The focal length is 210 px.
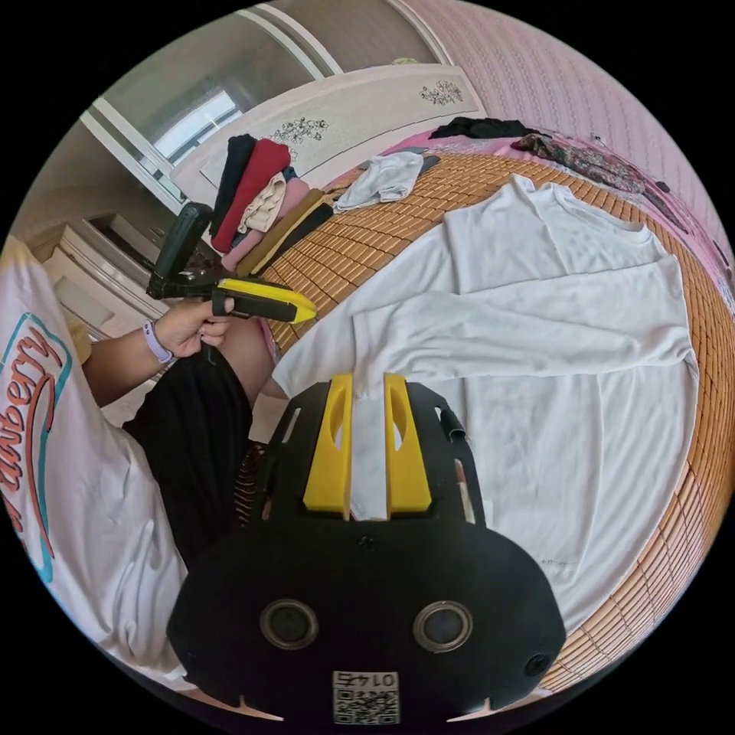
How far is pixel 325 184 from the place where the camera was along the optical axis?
0.703 meters

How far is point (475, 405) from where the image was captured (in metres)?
0.170

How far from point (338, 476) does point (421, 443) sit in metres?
0.032

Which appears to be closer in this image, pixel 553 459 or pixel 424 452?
pixel 424 452

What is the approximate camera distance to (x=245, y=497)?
0.255 metres

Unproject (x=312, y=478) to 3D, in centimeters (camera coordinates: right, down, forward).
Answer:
(-1.8, 3.4, 6.4)

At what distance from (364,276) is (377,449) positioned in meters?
0.241

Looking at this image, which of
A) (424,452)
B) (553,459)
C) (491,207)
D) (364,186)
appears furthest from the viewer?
(364,186)

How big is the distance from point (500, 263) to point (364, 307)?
182 mm

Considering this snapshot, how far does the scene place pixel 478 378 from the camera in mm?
178

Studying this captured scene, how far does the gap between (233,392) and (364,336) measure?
0.767 feet

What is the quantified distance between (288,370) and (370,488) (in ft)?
0.614

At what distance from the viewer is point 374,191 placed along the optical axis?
0.397 m

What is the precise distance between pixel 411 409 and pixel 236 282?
20.2 centimetres

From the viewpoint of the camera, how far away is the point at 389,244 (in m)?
0.312

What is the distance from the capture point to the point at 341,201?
478mm

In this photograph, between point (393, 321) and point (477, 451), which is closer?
point (477, 451)

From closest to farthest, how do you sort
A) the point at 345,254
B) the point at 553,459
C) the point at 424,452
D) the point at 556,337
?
1. the point at 424,452
2. the point at 553,459
3. the point at 556,337
4. the point at 345,254

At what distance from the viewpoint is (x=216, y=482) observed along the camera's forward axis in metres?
0.228

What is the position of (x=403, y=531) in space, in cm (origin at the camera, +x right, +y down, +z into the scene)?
(0.9, 4.0, 4.6)

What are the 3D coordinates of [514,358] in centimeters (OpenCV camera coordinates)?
(13.2, -1.5, 16.9)

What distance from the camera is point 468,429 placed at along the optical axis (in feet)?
0.542

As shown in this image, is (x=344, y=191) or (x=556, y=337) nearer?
(x=556, y=337)
